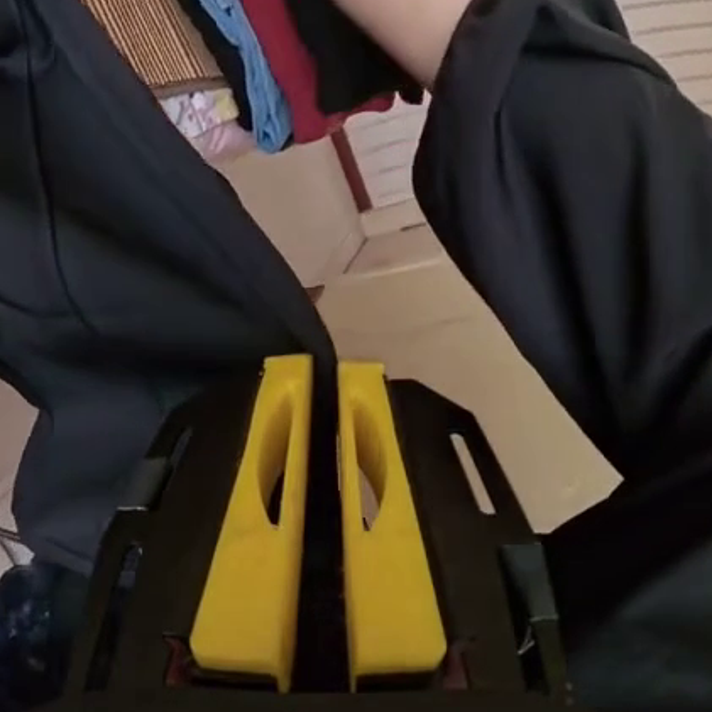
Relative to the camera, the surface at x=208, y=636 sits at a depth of 6 centimeters.
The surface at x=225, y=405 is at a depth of 10 centimeters.
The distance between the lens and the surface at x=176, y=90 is 43 centimeters.
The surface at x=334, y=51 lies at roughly 48 centimeters from the camera.
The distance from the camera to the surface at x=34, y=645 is 28 centimeters.
